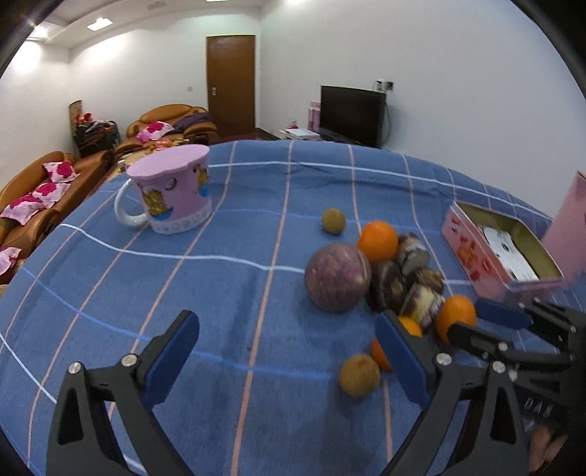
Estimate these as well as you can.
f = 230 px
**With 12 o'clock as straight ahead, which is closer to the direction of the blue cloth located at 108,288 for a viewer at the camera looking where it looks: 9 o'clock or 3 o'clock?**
9 o'clock.

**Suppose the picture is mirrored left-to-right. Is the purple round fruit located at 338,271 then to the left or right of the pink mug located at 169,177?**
Left.

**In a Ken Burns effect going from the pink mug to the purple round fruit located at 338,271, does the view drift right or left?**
Right.

